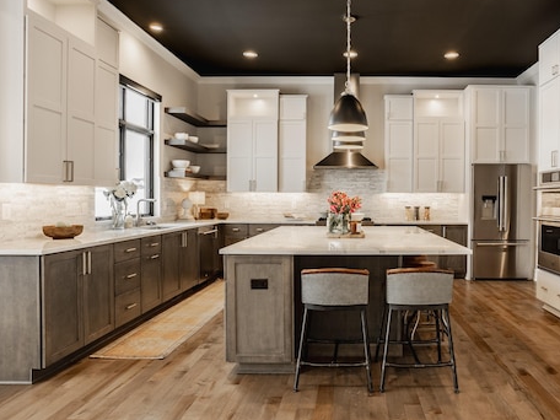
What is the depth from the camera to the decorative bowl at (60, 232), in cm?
393.2
